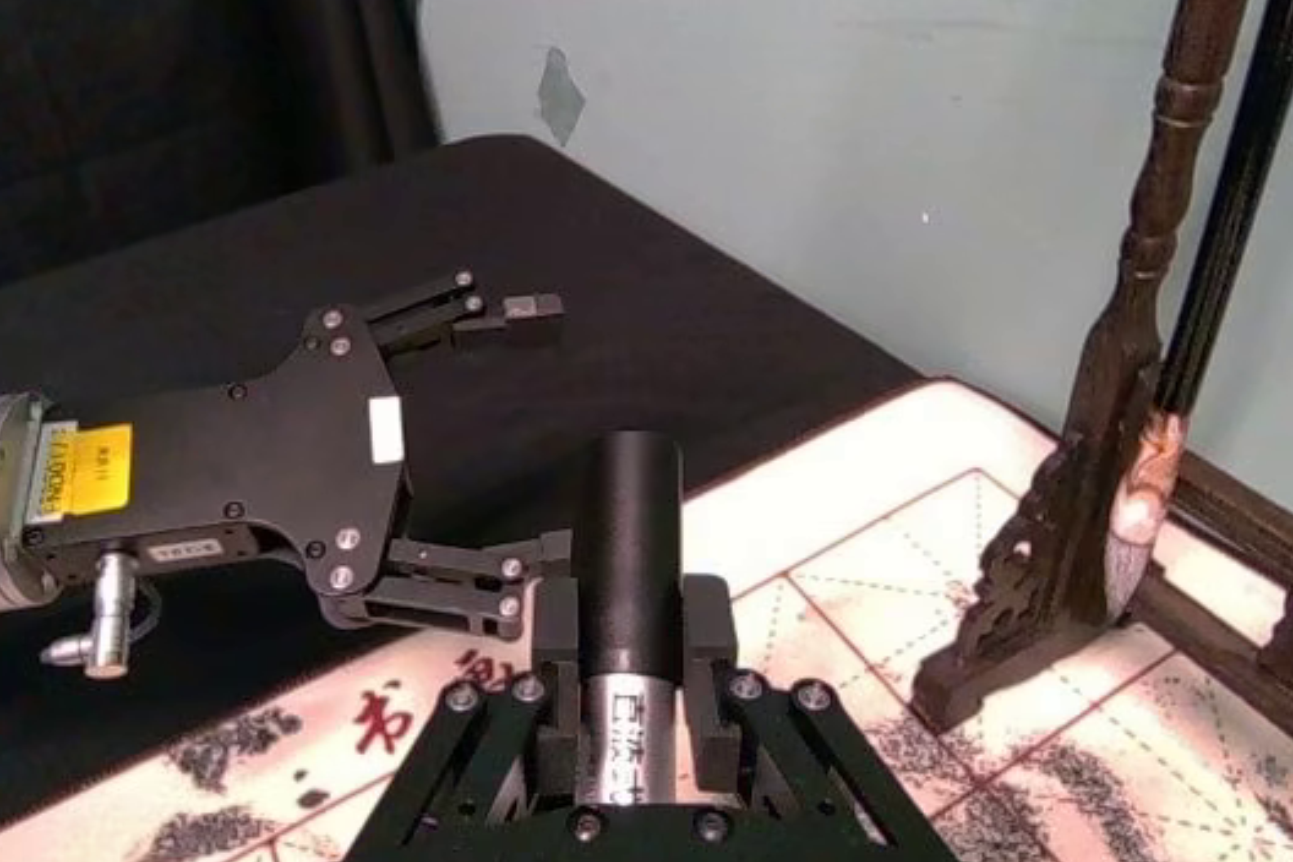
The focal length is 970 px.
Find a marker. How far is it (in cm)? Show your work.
Pixel: (637, 527)
Endpoints: (581, 618), (679, 618)
Apparent size = 679 - 581 = 98 px
Real size ≈ 1.6 cm
Distance = focal length * real size / apparent size = 970 * 1.6 / 98 = 15.8 cm
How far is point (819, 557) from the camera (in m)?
0.37
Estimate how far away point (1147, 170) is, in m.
0.23
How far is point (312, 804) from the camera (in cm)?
31.1
